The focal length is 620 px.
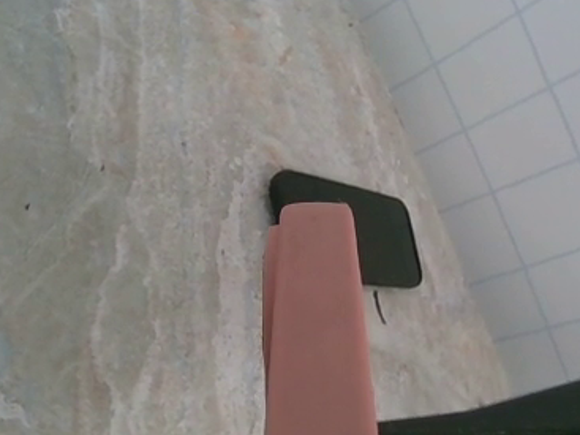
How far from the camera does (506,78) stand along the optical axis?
1.894 feet

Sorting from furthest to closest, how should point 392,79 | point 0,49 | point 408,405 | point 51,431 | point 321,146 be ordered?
point 392,79
point 321,146
point 408,405
point 0,49
point 51,431

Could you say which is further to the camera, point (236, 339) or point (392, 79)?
point (392, 79)

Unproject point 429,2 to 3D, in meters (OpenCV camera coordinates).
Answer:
(0.134, -0.206, 0.610)

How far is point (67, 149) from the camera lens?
312 mm

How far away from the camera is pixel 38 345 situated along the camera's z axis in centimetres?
26.5

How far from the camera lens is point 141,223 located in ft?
1.071

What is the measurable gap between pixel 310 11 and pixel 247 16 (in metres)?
0.086

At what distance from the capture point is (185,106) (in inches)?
15.03

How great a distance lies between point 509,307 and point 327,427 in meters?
0.591

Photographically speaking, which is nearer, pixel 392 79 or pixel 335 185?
pixel 335 185

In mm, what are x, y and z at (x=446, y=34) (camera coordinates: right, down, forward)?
(150, -175, 605)

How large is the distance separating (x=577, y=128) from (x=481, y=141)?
8.8 centimetres

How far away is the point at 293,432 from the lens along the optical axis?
67mm

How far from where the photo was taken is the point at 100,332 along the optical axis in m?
0.287

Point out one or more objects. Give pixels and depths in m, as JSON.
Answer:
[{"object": "phone case", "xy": [373, 231], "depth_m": 0.458}]

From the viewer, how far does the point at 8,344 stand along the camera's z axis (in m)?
0.256

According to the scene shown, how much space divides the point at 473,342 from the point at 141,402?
12.97 inches
